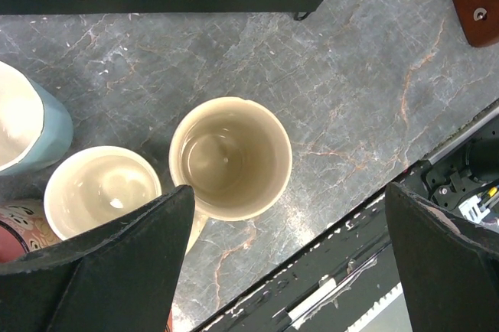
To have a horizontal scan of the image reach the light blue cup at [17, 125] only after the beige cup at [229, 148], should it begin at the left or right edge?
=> Right
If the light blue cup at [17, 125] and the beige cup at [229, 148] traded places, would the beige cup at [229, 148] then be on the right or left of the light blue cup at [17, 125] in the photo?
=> Left
